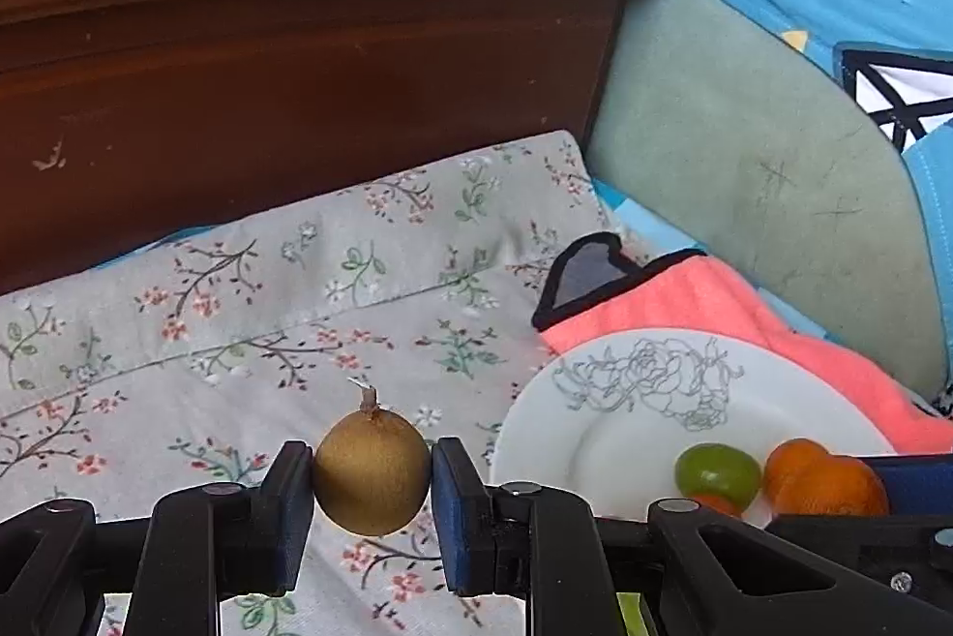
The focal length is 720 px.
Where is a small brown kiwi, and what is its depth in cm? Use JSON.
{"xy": [373, 474], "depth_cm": 14.3}
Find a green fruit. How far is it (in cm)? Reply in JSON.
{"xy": [717, 472], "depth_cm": 24.3}
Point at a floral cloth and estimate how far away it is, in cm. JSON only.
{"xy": [107, 351], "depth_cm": 29.0}
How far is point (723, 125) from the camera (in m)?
0.433
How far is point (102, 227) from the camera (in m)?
0.316
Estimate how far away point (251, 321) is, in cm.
32.3
